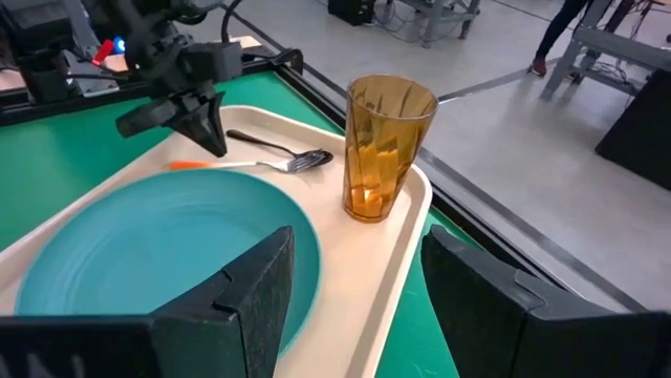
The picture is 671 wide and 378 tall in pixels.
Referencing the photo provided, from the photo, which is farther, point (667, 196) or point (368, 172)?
point (667, 196)

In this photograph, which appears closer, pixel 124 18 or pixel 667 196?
pixel 124 18

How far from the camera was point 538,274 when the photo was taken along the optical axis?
36.6 cm

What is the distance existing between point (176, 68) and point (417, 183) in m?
0.32

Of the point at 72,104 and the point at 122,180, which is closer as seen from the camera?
the point at 122,180

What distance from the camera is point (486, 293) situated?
70mm

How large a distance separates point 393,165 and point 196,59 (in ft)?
0.75

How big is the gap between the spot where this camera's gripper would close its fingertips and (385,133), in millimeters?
227

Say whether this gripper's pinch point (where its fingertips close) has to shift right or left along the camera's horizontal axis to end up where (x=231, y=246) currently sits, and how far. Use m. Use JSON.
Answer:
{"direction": "left", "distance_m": 0.117}

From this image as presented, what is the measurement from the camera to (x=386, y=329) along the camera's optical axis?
11.74 inches

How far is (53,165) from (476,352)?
1.724 ft

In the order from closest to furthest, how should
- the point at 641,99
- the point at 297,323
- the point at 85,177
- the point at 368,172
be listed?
1. the point at 297,323
2. the point at 368,172
3. the point at 85,177
4. the point at 641,99

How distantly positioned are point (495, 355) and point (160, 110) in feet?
1.13

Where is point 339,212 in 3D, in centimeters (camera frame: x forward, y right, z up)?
(42.3, 0.9, -3.2)

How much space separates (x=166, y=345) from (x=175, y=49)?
0.38m

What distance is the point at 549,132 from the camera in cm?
229.5

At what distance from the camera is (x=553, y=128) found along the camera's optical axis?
2332 mm

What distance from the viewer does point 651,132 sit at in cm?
194.2

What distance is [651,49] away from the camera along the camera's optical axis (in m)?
1.98

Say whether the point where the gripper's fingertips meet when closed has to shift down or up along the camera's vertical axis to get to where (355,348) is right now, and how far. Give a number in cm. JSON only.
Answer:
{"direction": "down", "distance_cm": 12.5}

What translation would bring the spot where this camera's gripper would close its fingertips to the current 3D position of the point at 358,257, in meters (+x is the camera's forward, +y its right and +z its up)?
(0.268, 0.018, -0.060)

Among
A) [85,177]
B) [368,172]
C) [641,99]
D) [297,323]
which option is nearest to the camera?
[297,323]

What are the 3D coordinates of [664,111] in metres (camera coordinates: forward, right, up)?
(1.869, 1.827, 0.409)

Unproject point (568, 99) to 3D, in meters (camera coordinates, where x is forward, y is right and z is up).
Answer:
(2.675, 1.865, 0.685)

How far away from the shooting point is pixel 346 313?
32.8 cm

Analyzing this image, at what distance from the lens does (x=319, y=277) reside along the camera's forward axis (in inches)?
12.60

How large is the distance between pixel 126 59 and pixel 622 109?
11.045 ft
